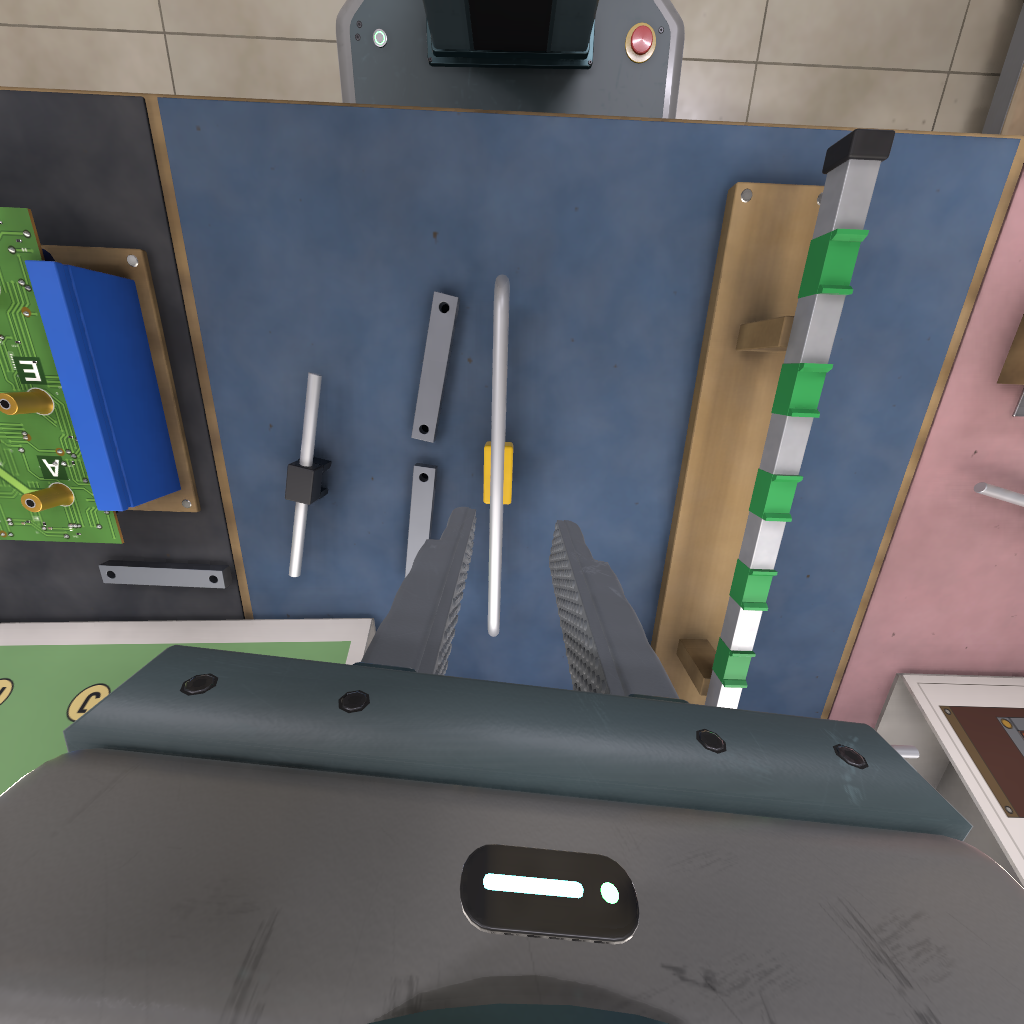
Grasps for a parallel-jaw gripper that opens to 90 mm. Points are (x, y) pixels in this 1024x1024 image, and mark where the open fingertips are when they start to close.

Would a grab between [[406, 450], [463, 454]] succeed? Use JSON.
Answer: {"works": false, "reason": "slips"}

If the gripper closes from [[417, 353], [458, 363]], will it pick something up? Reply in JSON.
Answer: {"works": true}

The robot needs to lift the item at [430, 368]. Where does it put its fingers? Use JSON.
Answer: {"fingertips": [[405, 369], [465, 374]]}

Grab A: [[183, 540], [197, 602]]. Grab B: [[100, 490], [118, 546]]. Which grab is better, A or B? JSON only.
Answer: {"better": "A", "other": "misses"}

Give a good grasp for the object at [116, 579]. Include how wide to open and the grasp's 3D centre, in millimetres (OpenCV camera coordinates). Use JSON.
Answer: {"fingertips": [[165, 550], [174, 591]], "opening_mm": 37, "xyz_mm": [-276, 48, 340]}

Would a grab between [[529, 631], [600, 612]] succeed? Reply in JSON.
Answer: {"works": false, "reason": "misses"}

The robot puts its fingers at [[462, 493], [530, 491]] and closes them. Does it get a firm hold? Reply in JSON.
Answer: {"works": true}

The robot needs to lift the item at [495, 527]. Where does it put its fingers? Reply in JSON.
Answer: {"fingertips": [[475, 467], [520, 469]]}

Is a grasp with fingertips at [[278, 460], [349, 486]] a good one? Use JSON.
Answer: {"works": true}

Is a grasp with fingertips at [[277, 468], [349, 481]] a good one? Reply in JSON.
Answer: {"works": true}

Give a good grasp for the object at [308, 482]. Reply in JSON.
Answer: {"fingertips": [[284, 469], [341, 483]]}

